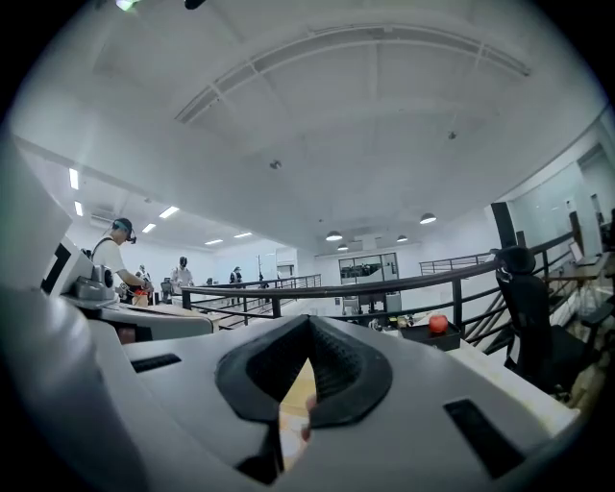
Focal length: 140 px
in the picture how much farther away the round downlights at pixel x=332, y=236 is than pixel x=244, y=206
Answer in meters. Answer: 1.43
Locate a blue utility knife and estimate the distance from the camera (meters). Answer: no blue utility knife in this image
